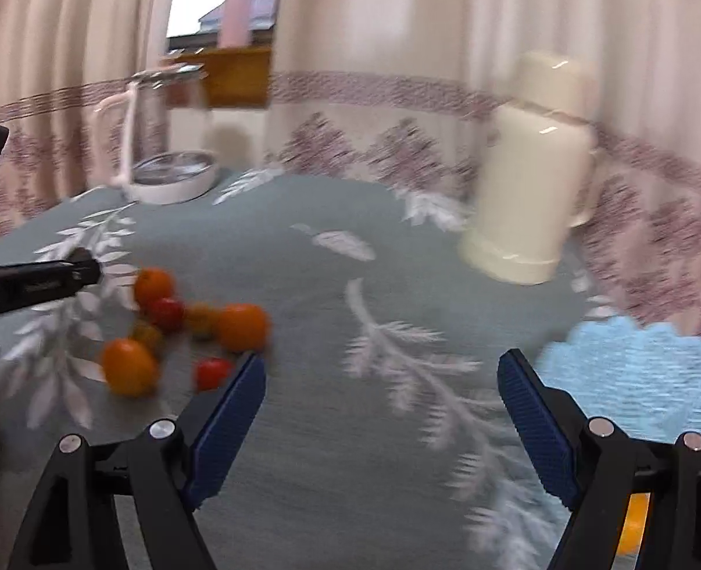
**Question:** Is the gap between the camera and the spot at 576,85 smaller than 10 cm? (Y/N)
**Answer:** N

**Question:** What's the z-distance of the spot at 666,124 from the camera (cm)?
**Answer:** Roughly 43.0 cm

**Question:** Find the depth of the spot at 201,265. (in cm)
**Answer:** Roughly 33.1 cm

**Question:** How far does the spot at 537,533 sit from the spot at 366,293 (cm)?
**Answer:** Roughly 23.5 cm

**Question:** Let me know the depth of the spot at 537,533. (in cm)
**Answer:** Roughly 14.1 cm

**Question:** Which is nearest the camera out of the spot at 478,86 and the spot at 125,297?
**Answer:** The spot at 125,297

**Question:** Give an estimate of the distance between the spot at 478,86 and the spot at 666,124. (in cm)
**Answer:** Roughly 40.2 cm

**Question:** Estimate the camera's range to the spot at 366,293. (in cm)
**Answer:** Roughly 31.6 cm

